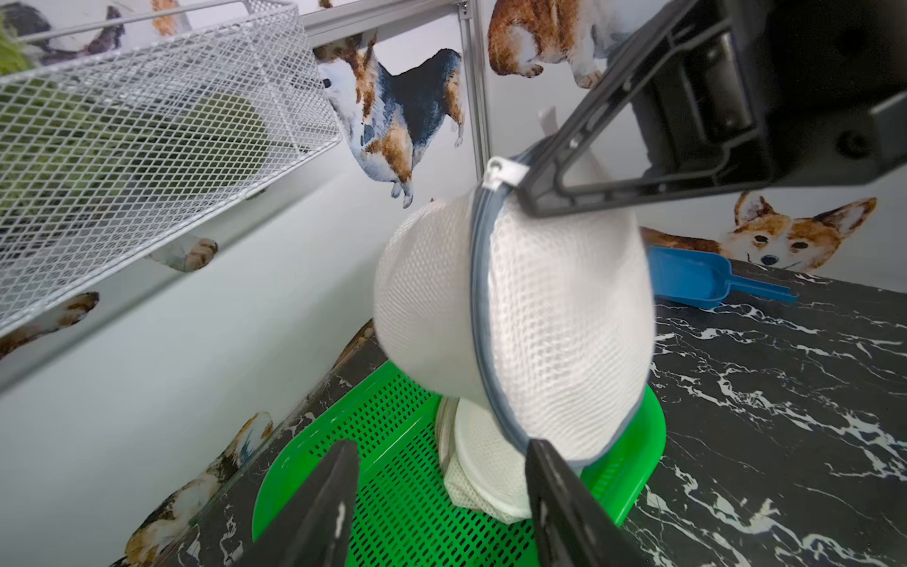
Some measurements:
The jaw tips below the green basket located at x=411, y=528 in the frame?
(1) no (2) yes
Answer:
1
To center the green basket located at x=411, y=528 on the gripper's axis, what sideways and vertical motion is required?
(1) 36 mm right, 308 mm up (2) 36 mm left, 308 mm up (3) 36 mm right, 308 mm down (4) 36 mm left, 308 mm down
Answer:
4
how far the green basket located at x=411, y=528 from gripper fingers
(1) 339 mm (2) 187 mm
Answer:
1
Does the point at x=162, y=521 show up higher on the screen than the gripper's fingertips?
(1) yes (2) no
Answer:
2
